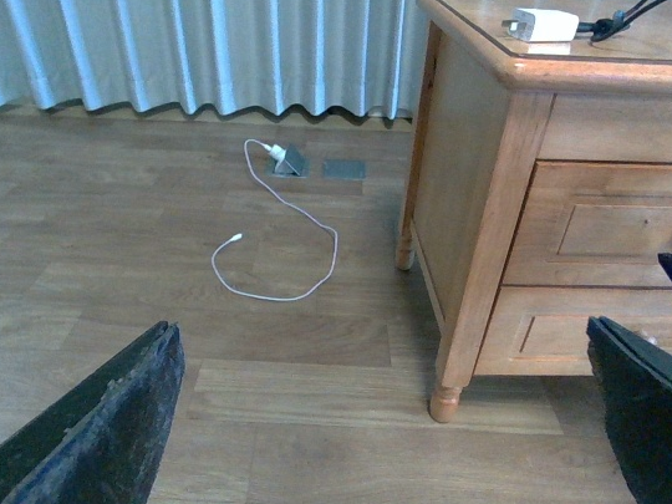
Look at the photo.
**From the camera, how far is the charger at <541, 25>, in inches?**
~17.1 inches

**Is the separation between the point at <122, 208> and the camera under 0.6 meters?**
No

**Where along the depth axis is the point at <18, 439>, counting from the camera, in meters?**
~0.067 meters

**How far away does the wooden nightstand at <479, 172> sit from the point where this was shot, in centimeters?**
~51.5 centimeters

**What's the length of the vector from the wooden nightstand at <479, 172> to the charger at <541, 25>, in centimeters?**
~14.6 centimeters

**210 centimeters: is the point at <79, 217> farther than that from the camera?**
No

